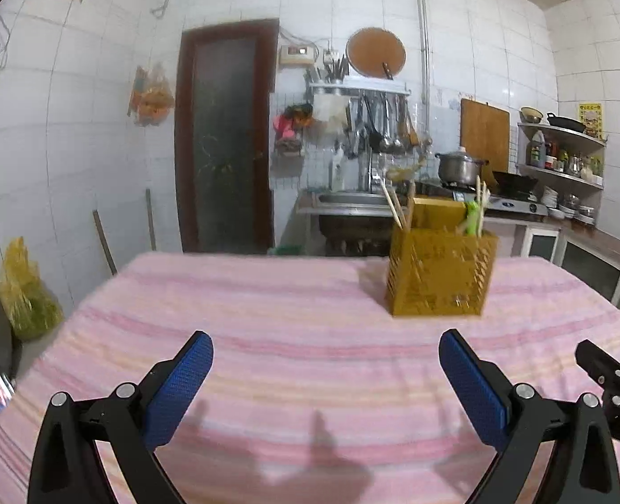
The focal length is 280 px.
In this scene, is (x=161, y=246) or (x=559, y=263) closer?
(x=559, y=263)

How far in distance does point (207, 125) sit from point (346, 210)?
1.10m

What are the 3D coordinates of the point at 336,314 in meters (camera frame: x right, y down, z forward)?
(0.037, 0.090, 0.385)

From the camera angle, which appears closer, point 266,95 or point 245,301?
point 245,301

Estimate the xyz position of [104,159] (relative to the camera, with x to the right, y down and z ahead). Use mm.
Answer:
(-1124, -505, 1129)

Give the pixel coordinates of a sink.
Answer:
(347, 200)

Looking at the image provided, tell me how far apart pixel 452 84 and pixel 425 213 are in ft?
5.28

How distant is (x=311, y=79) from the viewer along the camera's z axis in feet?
4.51

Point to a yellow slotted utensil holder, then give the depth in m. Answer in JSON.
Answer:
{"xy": [440, 273], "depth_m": 0.355}

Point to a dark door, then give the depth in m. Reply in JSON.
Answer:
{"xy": [226, 142], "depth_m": 1.561}

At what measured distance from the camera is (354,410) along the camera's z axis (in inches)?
9.04

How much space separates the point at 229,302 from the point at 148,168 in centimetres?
166.3

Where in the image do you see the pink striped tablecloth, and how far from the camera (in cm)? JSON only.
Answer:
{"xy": [307, 329], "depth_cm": 35.3}

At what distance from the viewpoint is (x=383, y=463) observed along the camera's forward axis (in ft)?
0.56

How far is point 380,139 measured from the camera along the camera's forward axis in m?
1.39

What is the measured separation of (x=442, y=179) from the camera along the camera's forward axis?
1300mm

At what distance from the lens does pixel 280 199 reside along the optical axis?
1667 mm

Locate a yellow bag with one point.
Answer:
(26, 289)

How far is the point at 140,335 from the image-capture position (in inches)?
12.15

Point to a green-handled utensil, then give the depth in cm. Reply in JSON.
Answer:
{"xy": [472, 218], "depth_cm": 38.5}

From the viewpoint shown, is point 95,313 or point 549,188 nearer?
point 95,313

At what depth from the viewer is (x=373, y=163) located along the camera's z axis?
1.52 m

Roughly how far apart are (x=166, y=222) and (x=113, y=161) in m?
0.61
